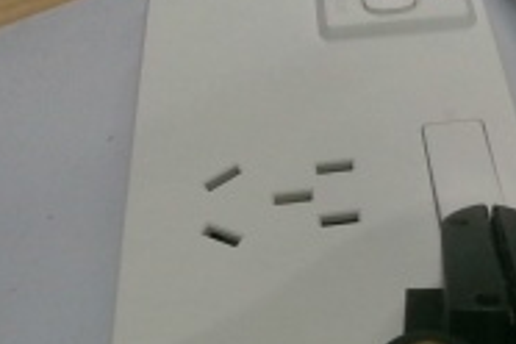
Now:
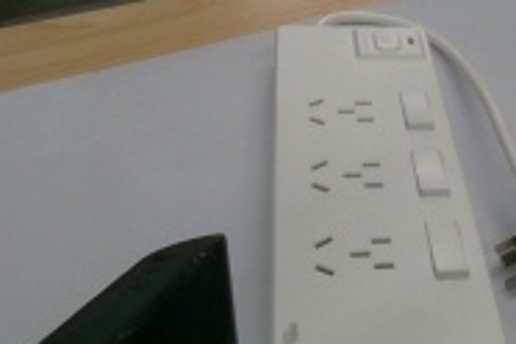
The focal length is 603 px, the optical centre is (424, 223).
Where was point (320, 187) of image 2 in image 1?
out of view
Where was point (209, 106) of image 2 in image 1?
[29, 163]
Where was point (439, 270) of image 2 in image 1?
out of view
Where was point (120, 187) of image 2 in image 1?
out of view
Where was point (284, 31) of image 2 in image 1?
out of view
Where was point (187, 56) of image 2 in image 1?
out of view
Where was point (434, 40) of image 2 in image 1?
out of view
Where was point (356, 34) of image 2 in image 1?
out of view
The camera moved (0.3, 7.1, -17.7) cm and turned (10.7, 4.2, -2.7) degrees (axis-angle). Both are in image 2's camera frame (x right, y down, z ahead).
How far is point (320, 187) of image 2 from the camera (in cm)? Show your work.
Match in image 1: out of view, so can't triangulate
Depth ≈ 26.2 cm
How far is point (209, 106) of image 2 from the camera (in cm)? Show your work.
Match in image 1: (29, 163)
Lens distortion: small
Corrected for the turn = (29, 163) rotated by (-10.7, -4.2, 2.7) degrees = (-35, 255)
Shift in x = -35 - 209 = -244 px
Pixels from centre = -35 - 424 = -459 px
Depth = (focal length · move right - pixels from centre · move ahead) / shift = (603 · 0.3 - (-459) · (-17.7)) / (-244) = (180.9 - 8124.3) / (-244) = -7943.4 / (-244) = 32.6 cm
